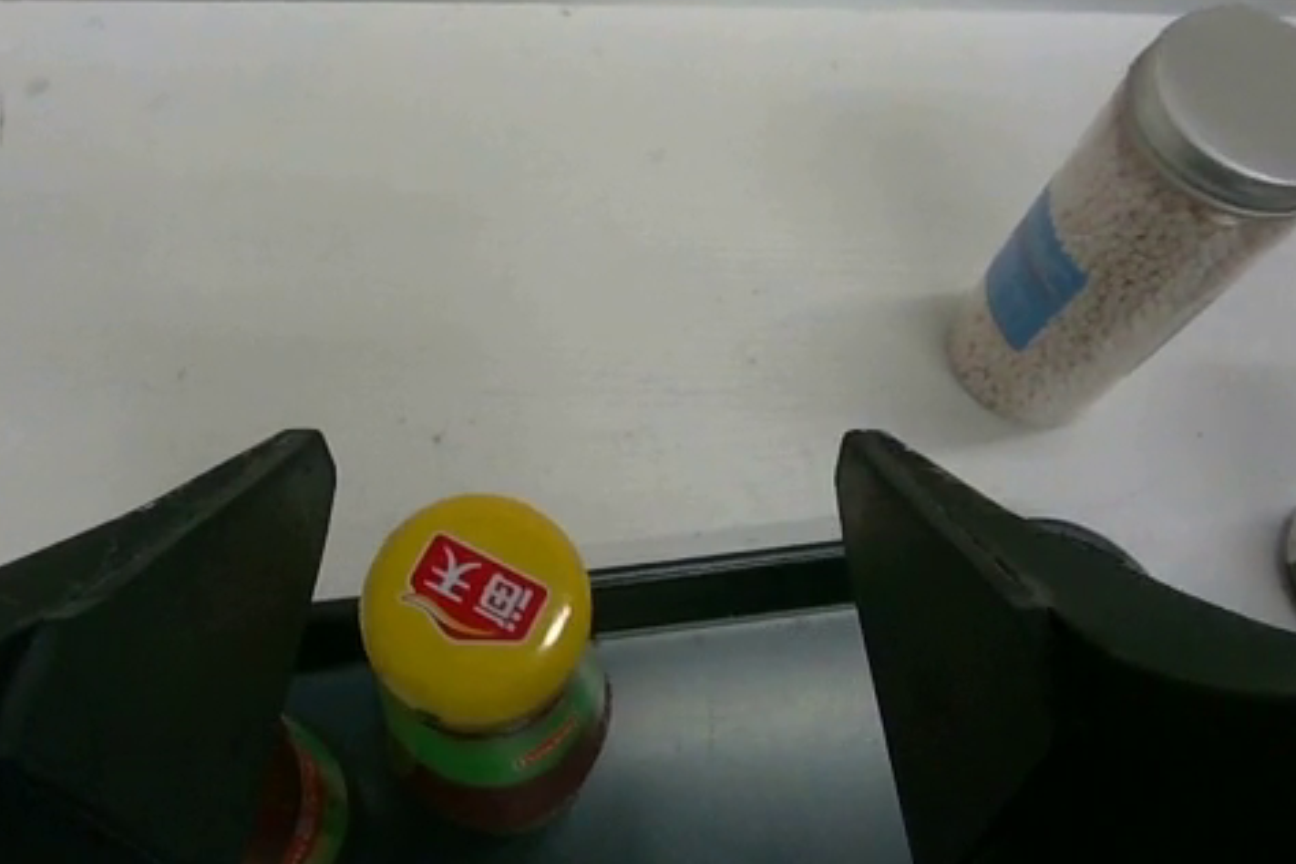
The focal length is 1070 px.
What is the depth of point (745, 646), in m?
0.339
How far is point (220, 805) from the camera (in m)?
0.109
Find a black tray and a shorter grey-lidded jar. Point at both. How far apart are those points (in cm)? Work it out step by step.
Black tray: pixel (728, 843), depth ≈ 31.2 cm
Shorter grey-lidded jar: pixel (1239, 118), depth ≈ 26.0 cm
Offset in the image plane ≈ 23.6 cm
Depth offset = 31.2 − 26.0 = 5.2 cm
Distance = √(offset in the image plane² + depth offset²) = √(23.6² + 5.2²) = 24.2 cm
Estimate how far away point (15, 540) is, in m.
0.337
